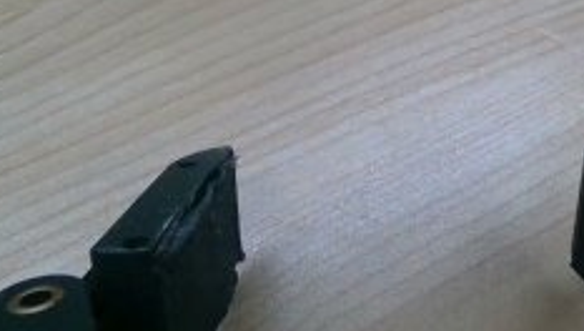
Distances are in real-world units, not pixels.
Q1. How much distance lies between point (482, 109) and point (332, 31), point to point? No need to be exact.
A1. 5 cm

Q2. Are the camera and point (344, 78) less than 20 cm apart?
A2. yes

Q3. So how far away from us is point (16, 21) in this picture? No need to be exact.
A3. 16 cm

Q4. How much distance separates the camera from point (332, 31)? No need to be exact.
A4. 14 cm

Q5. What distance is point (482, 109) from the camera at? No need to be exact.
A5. 13 cm

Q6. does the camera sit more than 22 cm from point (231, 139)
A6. no

